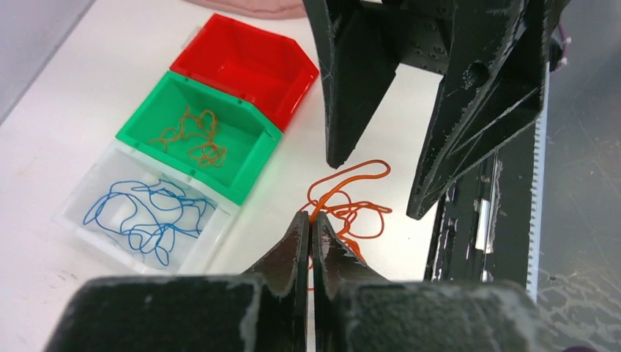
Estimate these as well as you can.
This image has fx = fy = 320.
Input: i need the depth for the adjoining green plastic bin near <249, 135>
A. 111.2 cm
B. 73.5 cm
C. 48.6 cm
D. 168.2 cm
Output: C
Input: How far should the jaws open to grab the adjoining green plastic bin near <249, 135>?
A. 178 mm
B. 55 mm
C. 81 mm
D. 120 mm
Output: D
